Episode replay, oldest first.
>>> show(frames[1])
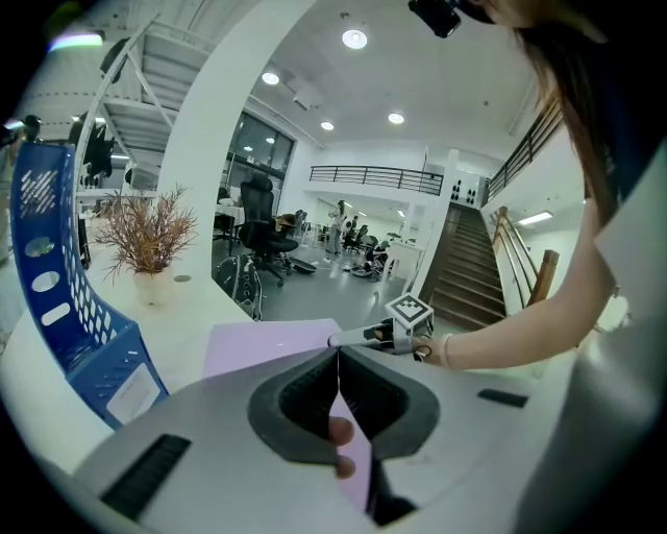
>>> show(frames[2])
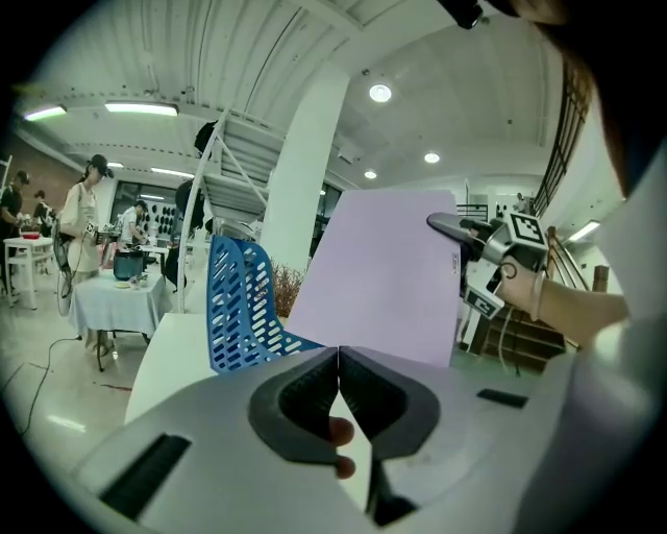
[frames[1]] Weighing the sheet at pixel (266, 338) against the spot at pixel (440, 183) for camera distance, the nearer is the sheet at pixel (266, 338).
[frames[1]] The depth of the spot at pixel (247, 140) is 447cm.
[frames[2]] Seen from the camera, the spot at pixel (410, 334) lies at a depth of 19cm.
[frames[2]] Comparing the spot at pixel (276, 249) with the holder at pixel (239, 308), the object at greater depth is the spot at pixel (276, 249).
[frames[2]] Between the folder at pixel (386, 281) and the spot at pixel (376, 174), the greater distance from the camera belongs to the spot at pixel (376, 174).
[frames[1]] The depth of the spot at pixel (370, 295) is 210cm.
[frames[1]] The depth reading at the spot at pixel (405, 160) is 502cm.
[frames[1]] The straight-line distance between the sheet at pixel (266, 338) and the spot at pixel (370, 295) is 196cm.
